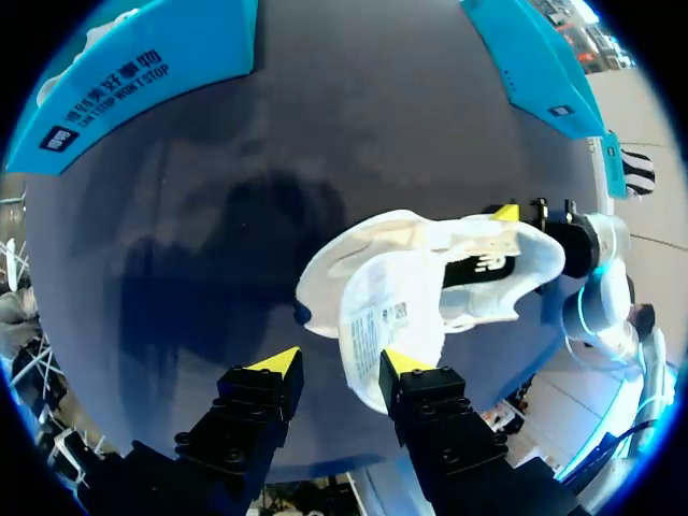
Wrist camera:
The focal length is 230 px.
Of pixel <317, 303> and pixel <369, 127>, the one in front from the camera's view is pixel <317, 303>.
Of pixel <384, 418> and pixel <199, 106>, the one in front from the camera's view is pixel <199, 106>.
The distance between the lens and pixel <181, 267> is 192 millimetres.
The camera is separated from pixel <315, 230> by 217 millimetres.
As far as I can tell, pixel <390, 190> is 225 millimetres from the camera.
The 3D distance between pixel <390, 190> and pixel <384, 418> comes to 321 millimetres.
Pixel <199, 106> lies at a distance from pixel <317, 303> of about 236 millimetres.
